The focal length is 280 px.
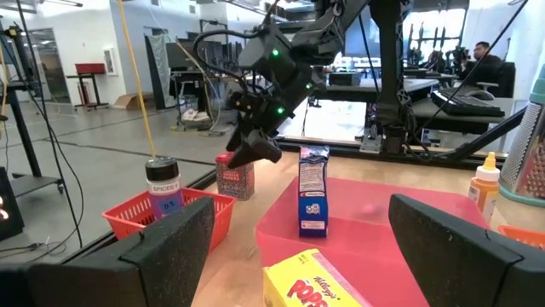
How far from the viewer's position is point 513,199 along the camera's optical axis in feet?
1.65

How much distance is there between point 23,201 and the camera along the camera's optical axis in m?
2.35

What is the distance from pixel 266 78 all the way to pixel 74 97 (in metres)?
6.86

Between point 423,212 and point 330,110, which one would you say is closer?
point 423,212

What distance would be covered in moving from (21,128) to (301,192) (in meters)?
3.04

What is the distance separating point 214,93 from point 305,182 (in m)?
4.59

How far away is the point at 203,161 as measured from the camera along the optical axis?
3180 mm

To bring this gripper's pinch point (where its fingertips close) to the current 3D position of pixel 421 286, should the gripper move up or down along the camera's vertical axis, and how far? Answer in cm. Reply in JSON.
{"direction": "down", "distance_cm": 2.2}

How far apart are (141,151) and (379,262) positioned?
12.303ft

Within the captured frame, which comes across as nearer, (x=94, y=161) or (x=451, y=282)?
(x=451, y=282)

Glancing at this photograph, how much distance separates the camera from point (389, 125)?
0.71 metres

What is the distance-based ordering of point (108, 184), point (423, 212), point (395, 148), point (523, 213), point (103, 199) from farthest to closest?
point (108, 184) → point (103, 199) → point (395, 148) → point (523, 213) → point (423, 212)

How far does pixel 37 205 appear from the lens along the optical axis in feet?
7.48

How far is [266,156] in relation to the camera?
16.67 inches

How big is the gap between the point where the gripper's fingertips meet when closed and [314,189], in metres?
0.27

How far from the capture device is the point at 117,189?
99.42 inches

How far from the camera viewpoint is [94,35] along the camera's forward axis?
5.38 metres

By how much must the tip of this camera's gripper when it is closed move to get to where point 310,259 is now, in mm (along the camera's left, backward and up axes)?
(-13, -66, -47)

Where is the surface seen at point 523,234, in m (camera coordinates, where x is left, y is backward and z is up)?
(-0.286, -0.314, -0.090)

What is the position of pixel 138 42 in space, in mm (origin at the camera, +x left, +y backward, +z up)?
(2666, -5344, 2225)

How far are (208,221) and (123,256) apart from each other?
0.04 meters

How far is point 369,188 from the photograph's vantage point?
1.399 feet

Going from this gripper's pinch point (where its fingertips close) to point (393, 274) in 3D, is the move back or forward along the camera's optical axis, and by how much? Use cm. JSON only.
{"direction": "forward", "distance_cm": 15.4}

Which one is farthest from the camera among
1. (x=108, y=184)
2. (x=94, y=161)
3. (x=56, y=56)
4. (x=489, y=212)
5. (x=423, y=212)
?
(x=56, y=56)

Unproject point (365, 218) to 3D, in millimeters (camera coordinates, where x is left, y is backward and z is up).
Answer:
(-146, -443, -101)

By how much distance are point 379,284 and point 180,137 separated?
418.8 cm

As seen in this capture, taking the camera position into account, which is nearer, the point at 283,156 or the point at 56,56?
the point at 283,156
